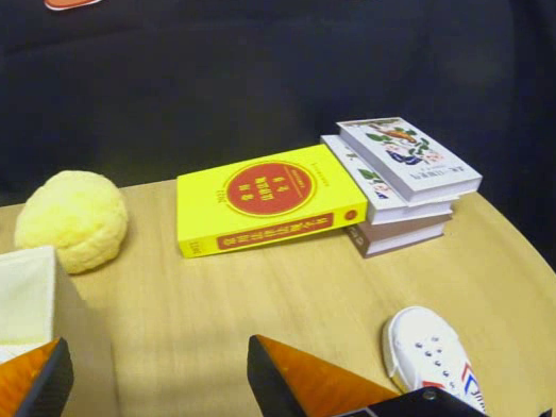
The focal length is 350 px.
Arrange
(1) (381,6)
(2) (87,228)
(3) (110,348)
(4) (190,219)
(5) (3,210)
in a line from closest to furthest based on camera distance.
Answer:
(3) (110,348) → (2) (87,228) → (4) (190,219) → (5) (3,210) → (1) (381,6)

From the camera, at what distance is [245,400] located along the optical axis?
0.987 ft

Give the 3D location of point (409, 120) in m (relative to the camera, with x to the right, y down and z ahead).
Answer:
(0.337, -0.231, 0.787)

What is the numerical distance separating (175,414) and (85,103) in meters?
0.617

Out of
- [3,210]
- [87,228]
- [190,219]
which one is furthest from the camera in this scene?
[3,210]

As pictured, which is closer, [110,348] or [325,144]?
[110,348]

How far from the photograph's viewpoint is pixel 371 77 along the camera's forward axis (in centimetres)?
69.2

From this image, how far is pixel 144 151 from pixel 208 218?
0.298 m

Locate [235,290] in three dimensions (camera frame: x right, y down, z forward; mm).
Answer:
(-49, 117, 423)

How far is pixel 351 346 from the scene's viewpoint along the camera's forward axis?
1.195ft

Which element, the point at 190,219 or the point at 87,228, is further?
the point at 190,219

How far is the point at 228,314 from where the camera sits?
1.287ft

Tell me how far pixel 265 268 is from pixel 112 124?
1.442 feet

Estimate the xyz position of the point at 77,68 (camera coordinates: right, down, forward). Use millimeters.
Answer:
(-350, -306, 518)

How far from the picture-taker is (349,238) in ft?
1.692

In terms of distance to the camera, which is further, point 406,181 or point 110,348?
point 406,181

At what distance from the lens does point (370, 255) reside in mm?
480

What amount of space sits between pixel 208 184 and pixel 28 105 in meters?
0.419

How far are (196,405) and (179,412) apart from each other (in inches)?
0.73

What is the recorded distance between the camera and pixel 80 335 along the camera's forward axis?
237 millimetres

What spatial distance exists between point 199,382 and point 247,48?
61.1 centimetres

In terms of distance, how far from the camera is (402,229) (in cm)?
48.4

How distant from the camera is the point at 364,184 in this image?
0.519 meters
